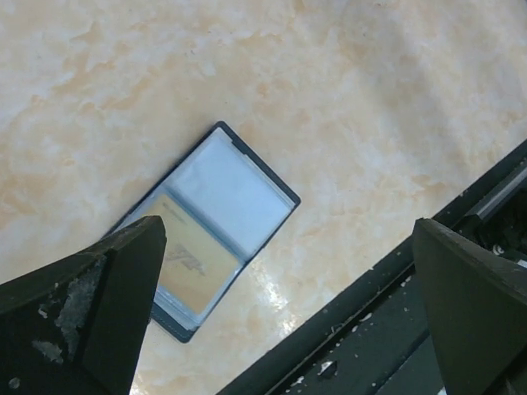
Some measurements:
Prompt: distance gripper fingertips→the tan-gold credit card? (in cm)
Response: about 21.3cm

